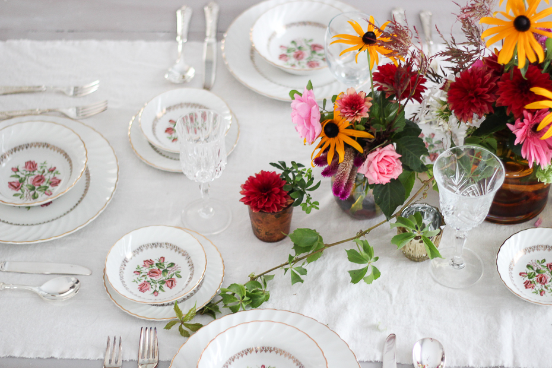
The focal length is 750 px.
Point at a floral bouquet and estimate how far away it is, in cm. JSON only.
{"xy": [370, 120], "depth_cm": 96.0}
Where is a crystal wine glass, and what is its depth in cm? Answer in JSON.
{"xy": [464, 208], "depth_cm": 91.3}
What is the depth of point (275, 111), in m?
1.241
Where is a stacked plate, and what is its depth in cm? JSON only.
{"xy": [162, 272], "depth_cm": 100.6}
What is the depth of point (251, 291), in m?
0.976
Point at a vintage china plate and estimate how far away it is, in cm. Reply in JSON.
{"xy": [183, 303], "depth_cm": 98.1}
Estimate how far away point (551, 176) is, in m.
0.961
